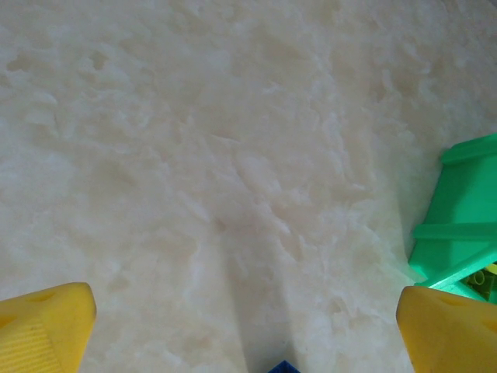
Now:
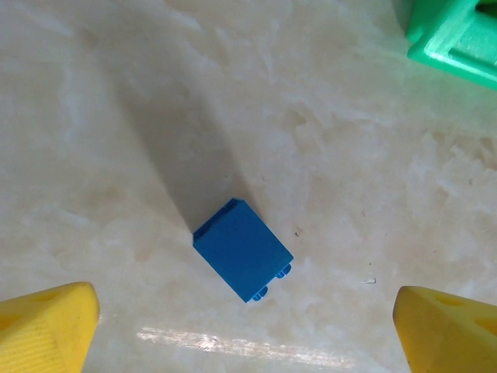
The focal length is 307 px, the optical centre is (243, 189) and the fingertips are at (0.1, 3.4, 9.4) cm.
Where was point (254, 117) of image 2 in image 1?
[309, 302]
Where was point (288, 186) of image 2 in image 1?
[322, 357]
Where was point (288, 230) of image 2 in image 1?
out of view
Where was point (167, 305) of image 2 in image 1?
out of view
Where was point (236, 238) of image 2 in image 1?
out of view
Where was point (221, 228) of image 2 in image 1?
out of view
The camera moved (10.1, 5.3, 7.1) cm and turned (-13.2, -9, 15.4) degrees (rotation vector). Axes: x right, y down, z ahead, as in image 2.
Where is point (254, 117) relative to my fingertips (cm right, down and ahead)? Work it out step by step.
Match in image 1: (309, 302)
Lens distortion: small
Corrected for the turn = (309, 302) rotated by (13.2, 9, -15.4) degrees = (376, 204)
Disparity in x = 376 - 254 = 122 px
Pixels from centre = 376 - 243 = 133 px
Depth = (focal length · move right - pixels from centre · move ahead) / disparity = (307 · 10.1 - 133 · 7.1) / 122 = (3100.7 - 944.3) / 122 = 2156.4 / 122 = 17.7 cm
Right of the camera = (x - centre x) · depth / focal length = (254 - 243) · 17.7 / 307 = 0.6 cm
Down from the camera = (y - centre y) · depth / focal length = (117 - 189) · 17.7 / 307 = -4.2 cm
From the fingertips = (right, down, depth) - fingertips = (0.6, -4.2, 17.7) - (0.1, 3.4, 9.4) = (0.5, -7.6, 8.3) cm
Would the fingertips close on that exact spot? no
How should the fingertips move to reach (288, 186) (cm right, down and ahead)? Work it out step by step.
Match in image 1: (322, 357)
Lens distortion: small
Corrected for the turn = (322, 357) rotated by (13.2, 9, -15.4) degrees = (399, 250)
Disparity in x = 399 - 288 = 111 px
Pixels from centre = 399 - 243 = 156 px
Depth = (focal length · move right - pixels from centre · move ahead) / disparity = (307 · 10.1 - 156 · 7.1) / 111 = (3100.7 - 1107.6) / 111 = 1993.1 / 111 = 18.0 cm
Right of the camera = (x - centre x) · depth / focal length = (288 - 243) · 18.0 / 307 = 2.6 cm
Down from the camera = (y - centre y) · depth / focal length = (186 - 189) · 18.0 / 307 = -0.2 cm
From the fingertips = (right, down, depth) - fingertips = (2.6, -0.2, 18.0) - (0.1, 3.4, 9.4) = (2.5, -3.6, 8.6) cm
Would the fingertips close on that exact spot? no
